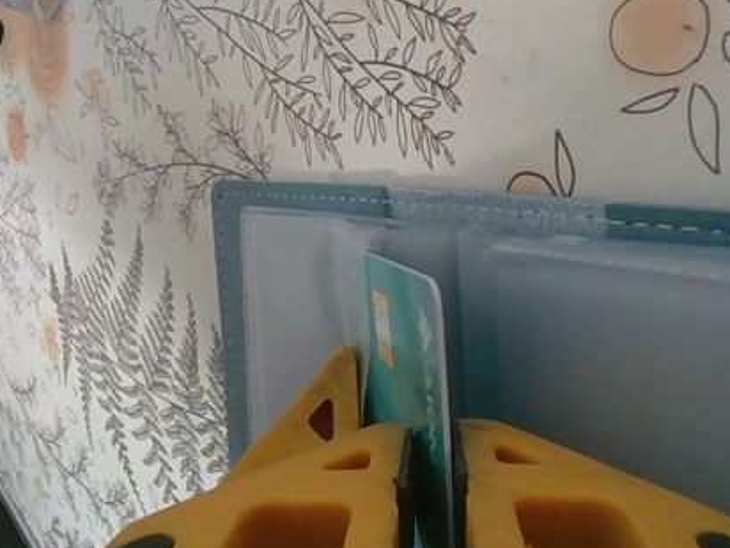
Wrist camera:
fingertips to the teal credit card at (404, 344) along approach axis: 1.2 cm
